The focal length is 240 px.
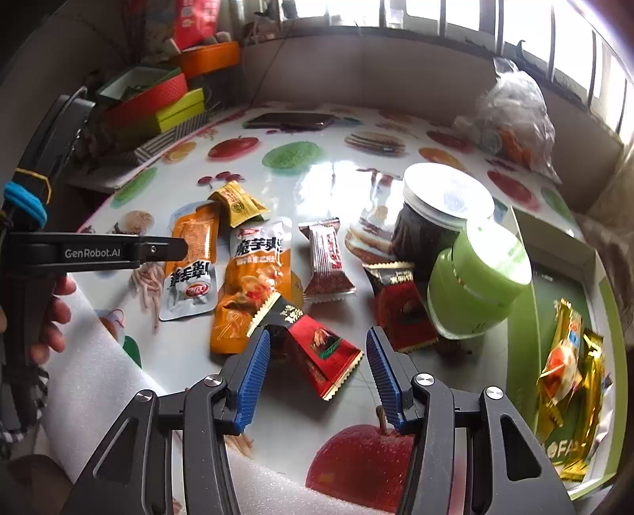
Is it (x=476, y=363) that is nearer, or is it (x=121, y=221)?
(x=476, y=363)

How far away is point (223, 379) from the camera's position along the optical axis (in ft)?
0.255

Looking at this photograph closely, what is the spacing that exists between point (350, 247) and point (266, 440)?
0.493ft

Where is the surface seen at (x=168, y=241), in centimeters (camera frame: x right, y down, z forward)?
(-11.1, -2.1, 15.9)

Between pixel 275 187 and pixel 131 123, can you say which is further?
pixel 131 123

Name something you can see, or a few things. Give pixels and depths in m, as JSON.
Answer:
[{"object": "red-and-black gold-edged candy wrapper", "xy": [313, 349], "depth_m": 0.119}]

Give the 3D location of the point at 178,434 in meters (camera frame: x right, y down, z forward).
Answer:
(-0.085, 0.101, 0.107)

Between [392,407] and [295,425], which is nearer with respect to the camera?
[392,407]

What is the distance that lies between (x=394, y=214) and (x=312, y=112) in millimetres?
374

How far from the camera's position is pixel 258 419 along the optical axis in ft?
0.383

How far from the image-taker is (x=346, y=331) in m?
0.149

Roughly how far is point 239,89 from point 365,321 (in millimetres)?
728

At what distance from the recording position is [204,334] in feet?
0.494

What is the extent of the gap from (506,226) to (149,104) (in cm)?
60.5

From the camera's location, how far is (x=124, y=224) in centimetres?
23.8

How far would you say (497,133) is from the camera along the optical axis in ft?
1.014

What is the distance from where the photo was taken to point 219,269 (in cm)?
18.5

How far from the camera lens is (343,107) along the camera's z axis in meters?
0.475
